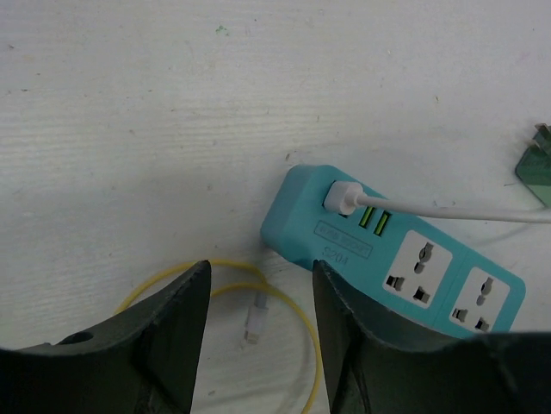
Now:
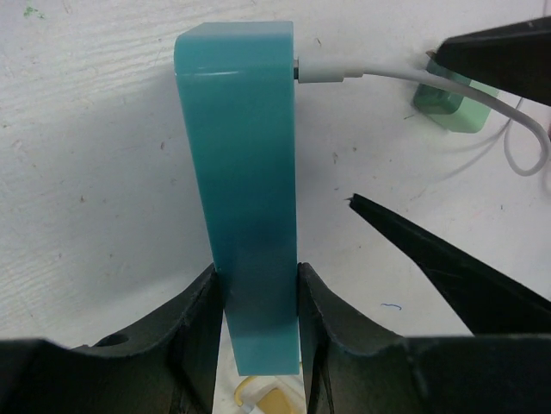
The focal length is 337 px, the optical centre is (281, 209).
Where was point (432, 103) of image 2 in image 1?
[535, 173]
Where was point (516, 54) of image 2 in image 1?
moved
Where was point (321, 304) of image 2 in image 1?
on the gripper
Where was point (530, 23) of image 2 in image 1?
moved
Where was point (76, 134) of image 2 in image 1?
[221, 129]
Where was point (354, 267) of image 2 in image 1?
hidden
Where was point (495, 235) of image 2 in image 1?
out of view
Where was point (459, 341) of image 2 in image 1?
on the gripper
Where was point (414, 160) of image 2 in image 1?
[509, 229]
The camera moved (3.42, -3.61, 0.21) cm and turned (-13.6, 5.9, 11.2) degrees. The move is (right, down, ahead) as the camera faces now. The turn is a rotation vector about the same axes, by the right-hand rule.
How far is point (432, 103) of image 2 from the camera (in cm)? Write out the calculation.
In image 1: (535, 173)
Lens distortion: small
Without the rotation = (535, 173) rotated by (13.6, -5.9, -11.2) degrees = (481, 48)
Shift in y = 48 - 103 = -55 px
Pixels from centre = 48 - 209 = -161 px
Depth = (focal length × move down - pixels from centre × move ahead) / shift = (337 × (-3.61) - (-161) × 0.21) / (-55) = (-1216.57 - (-33.81)) / (-55) = -1182.76 / (-55) = 21.5 cm
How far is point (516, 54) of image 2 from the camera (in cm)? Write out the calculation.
In image 1: it moved, so can't triangulate
Estimated depth ≈ 10.4 cm
